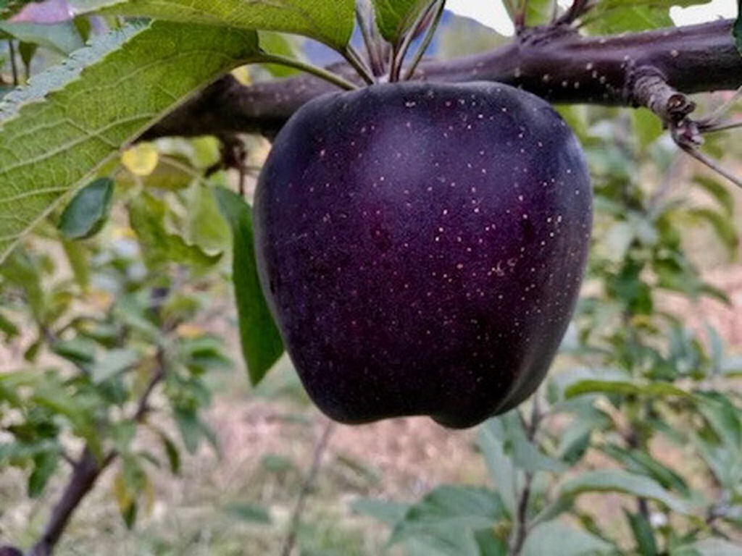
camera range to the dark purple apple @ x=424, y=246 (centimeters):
31.0
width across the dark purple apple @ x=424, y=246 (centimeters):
7.9
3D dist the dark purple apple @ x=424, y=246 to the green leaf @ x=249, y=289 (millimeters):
85
